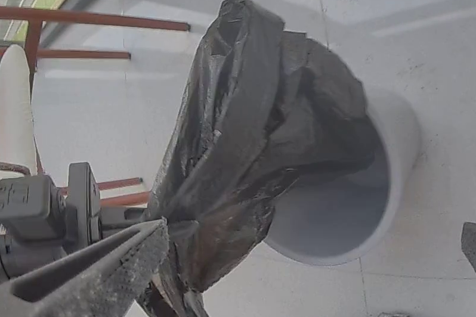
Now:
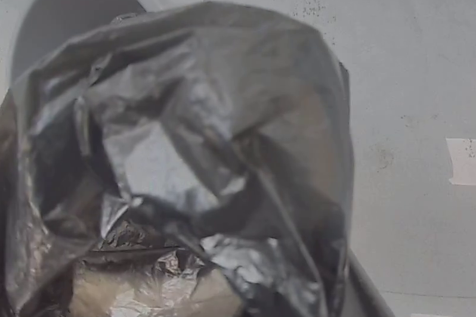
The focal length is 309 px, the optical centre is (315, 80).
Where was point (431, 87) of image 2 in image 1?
out of view
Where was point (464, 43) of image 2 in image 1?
out of view
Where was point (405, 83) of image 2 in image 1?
out of view
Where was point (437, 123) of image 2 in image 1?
out of view
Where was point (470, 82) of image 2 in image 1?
out of view
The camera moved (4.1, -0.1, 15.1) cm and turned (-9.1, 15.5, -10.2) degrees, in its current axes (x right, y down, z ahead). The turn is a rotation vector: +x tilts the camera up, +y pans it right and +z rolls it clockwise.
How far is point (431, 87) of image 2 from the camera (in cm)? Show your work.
Same point in image 1: out of view, so can't triangulate
Depth by eye ≈ 34.7 cm
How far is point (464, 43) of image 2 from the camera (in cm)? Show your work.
Same point in image 1: out of view, so can't triangulate
Depth by eye ≈ 33.3 cm
